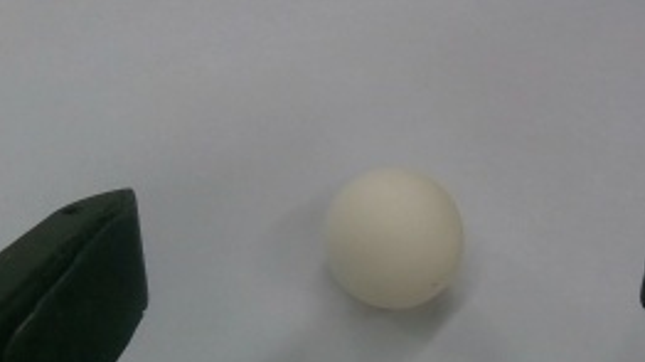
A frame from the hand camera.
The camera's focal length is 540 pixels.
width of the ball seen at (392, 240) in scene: 3.8 cm
